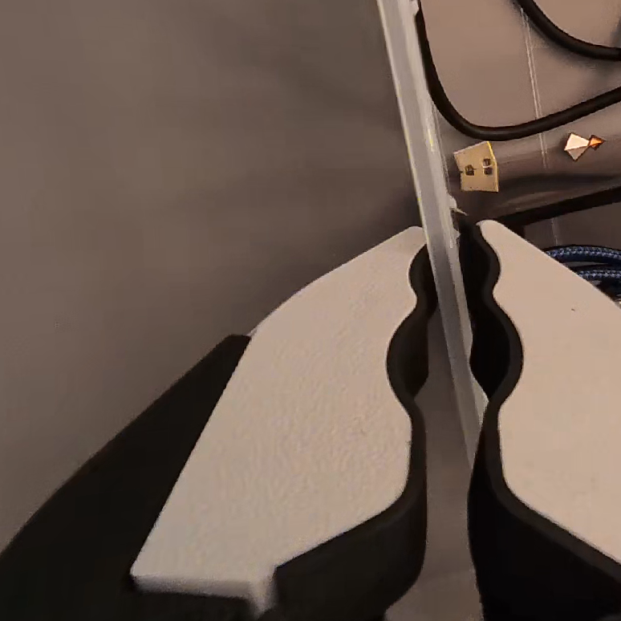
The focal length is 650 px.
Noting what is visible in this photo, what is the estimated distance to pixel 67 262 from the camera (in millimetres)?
221

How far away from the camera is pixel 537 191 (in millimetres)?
202

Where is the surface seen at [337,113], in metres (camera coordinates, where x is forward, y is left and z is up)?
(0.203, -0.010, 0.062)

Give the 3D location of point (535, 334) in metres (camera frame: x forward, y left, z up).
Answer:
(0.092, -0.034, -0.004)

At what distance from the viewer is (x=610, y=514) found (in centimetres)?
6.6

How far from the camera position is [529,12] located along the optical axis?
187 mm

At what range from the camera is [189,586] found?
6.9 centimetres

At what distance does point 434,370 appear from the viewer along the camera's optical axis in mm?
223

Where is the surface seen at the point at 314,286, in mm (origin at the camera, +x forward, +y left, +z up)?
(109, -2, 4)

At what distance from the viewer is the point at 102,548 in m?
0.074

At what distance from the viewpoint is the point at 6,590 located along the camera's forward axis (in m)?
0.072

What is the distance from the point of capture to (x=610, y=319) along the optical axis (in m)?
0.092
